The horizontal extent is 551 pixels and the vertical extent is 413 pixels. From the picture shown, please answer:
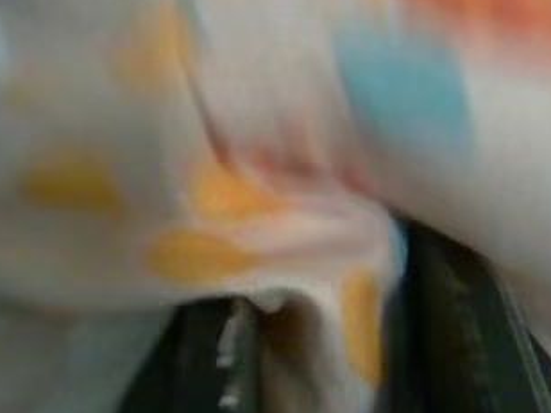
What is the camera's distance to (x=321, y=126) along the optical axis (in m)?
0.08

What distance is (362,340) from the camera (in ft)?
0.27

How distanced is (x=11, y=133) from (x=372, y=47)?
4.3cm

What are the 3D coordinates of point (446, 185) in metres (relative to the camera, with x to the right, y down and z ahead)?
(0.020, -0.003, 0.084)

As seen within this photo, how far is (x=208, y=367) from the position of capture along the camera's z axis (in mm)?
76

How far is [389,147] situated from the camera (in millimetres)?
84

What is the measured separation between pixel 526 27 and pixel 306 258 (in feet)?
0.12

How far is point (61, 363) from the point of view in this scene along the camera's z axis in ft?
0.31

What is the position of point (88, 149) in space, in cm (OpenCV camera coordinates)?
(-2.1, -0.7, 8.2)

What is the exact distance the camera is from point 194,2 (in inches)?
3.35

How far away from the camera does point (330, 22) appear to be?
0.09 meters

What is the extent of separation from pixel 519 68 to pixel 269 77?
0.03 metres

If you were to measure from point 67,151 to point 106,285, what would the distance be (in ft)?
0.05

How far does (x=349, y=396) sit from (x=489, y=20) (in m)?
0.05

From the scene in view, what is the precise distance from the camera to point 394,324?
8.5 centimetres

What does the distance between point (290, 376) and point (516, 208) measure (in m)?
0.03

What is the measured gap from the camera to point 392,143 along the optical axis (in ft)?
0.28

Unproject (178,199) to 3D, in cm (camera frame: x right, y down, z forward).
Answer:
(-1.1, -0.1, 8.0)
